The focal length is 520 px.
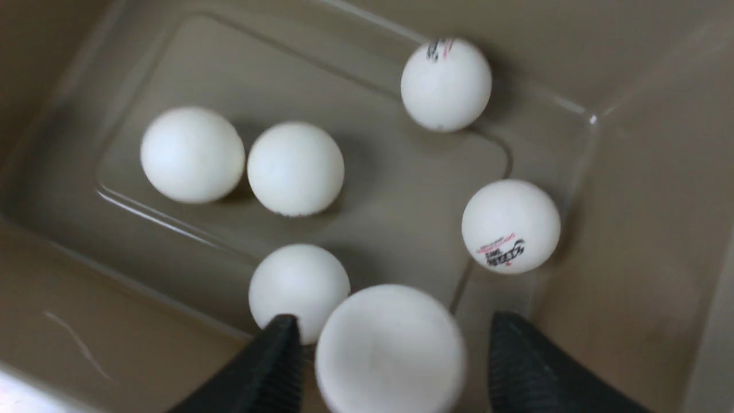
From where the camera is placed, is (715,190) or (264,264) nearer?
(715,190)

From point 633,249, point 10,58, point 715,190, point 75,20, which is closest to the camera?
point 715,190

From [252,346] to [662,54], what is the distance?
19.9 cm

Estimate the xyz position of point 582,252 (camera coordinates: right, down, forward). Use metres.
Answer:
(0.087, 0.016, 0.221)

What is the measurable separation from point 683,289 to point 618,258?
0.037m

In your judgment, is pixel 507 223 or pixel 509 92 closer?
pixel 507 223

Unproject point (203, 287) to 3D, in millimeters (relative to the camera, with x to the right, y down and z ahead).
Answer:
(-75, 31, 225)

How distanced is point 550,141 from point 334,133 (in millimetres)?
105

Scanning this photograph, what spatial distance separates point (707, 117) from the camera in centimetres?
18.7

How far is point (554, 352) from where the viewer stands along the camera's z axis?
0.093 meters

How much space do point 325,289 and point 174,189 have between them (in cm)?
7.1

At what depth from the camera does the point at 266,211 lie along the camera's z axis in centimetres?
23.4

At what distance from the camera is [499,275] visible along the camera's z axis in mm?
236

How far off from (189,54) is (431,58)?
117 millimetres

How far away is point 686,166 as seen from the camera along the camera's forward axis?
18.7cm

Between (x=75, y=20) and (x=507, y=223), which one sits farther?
(x=75, y=20)

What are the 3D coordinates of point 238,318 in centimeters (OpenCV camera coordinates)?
(-6.0, 4.4, 22.4)

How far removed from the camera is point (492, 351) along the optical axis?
0.380 ft

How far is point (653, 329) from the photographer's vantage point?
0.540 ft

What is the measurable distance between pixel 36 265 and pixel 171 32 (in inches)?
4.82

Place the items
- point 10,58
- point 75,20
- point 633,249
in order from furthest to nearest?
point 75,20 → point 10,58 → point 633,249

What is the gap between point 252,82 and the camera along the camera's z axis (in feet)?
0.816

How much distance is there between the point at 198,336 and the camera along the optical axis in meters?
0.205
